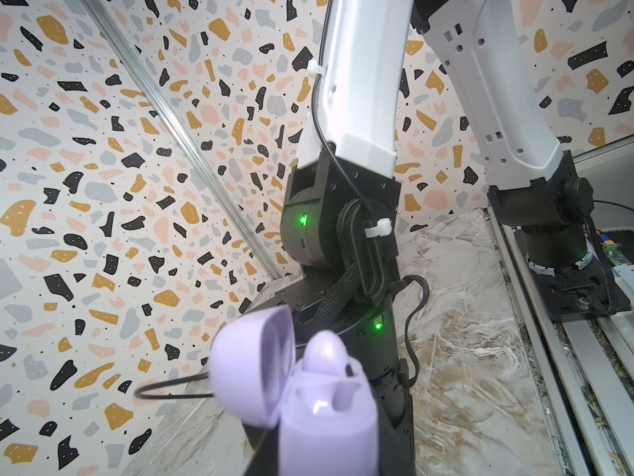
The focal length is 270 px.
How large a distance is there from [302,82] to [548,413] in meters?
0.76

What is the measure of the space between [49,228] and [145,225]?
7.10 inches

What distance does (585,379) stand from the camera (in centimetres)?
24.7

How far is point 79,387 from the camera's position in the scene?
53.4 centimetres

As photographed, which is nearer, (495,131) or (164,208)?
(495,131)

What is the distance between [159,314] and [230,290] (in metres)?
0.22

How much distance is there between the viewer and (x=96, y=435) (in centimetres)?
52.9

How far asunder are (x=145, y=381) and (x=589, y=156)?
1.06 meters

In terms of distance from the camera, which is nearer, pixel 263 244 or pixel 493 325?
pixel 493 325

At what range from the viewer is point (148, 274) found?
27.32 inches

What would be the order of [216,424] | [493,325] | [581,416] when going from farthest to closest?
[216,424], [493,325], [581,416]

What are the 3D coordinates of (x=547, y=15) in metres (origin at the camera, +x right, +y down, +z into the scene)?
(0.417, -0.374, 0.489)

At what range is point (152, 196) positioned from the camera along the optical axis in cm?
76.4

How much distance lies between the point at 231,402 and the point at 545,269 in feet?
1.42

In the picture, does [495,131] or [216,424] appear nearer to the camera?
[495,131]

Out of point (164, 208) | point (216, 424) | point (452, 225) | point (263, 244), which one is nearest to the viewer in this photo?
point (216, 424)

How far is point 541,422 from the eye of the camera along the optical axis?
234mm

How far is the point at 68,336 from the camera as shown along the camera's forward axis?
54.6cm

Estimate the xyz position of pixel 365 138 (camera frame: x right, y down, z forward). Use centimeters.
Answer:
(3.0, -5.6, 16.6)

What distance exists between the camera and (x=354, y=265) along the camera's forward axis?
0.16 metres

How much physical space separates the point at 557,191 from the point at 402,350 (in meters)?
0.27

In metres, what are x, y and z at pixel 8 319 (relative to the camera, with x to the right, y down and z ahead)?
(-0.552, 0.136, 0.493)

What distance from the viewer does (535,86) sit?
0.53 meters
